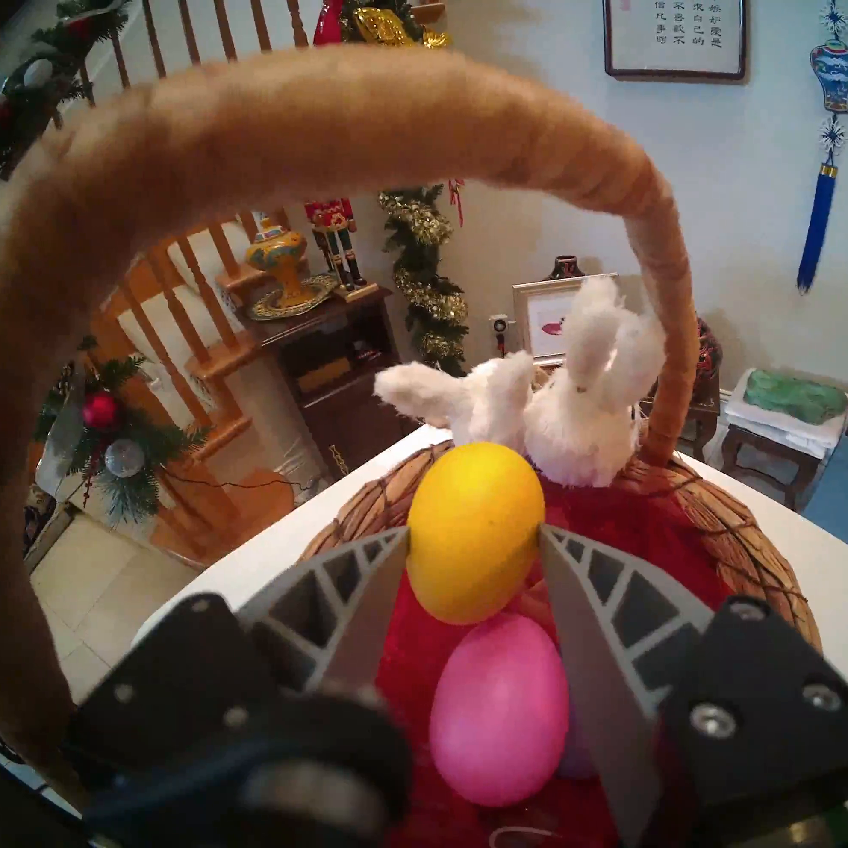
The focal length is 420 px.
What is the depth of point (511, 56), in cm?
100.5
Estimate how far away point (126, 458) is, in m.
0.761
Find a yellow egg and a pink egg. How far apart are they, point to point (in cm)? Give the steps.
Yellow egg: pixel (475, 534), depth ≈ 11.4 cm
Pink egg: pixel (499, 710), depth ≈ 10.6 cm
Offset across the image ≈ 4.8 cm
Depth offset = 11.4 − 10.6 = 0.8 cm
Distance = √(offset across the image² + depth offset²) = √(4.8² + 0.8²) = 4.9 cm
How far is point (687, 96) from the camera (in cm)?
92.6
